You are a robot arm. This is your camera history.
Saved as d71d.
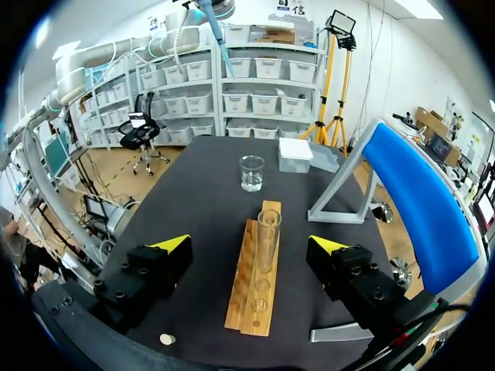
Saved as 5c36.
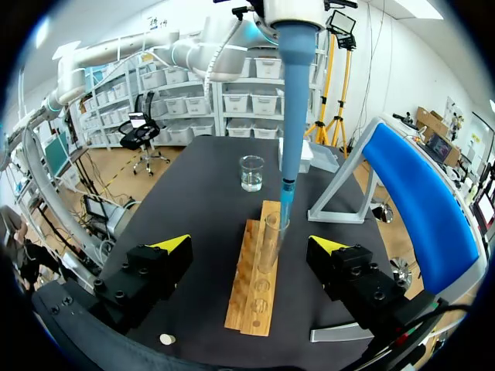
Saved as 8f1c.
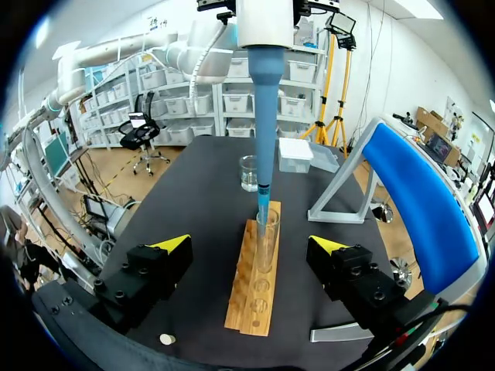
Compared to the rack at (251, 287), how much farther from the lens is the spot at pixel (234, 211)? Around 0.22 m
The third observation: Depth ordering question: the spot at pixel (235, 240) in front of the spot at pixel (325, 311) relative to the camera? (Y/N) N
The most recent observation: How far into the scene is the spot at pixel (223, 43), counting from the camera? Around 0.24 m
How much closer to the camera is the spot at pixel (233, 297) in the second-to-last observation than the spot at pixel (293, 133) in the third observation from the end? 1.72 m
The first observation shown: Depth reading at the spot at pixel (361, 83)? Around 1.61 m
